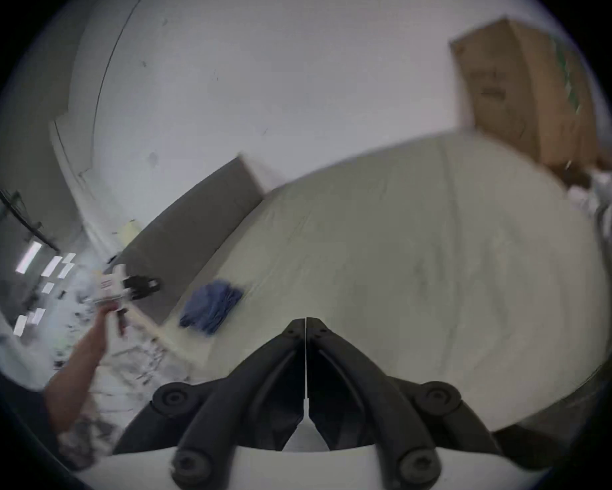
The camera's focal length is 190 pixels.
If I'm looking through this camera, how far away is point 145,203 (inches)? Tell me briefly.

Point 145,203 has a depth from the camera of 83 in.

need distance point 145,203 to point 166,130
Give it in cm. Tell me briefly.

From point 145,203 to point 166,130 it is 149 cm.

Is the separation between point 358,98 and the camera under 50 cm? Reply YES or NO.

NO.

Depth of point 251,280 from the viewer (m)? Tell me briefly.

In this image, the depth of point 251,280 is roughly 0.58 m.

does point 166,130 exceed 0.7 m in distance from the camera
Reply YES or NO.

YES.

